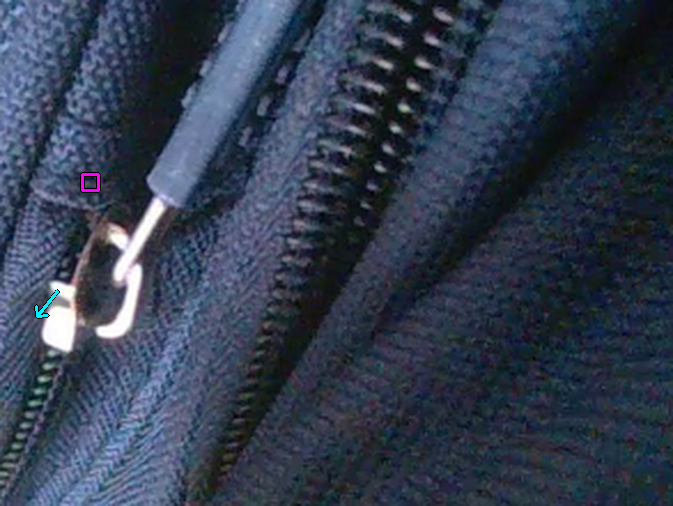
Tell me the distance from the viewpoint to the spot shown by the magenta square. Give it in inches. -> 3.2 in
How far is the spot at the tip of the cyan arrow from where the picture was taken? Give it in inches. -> 3.5 in
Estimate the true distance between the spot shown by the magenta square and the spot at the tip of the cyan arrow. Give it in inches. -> 0.7 in
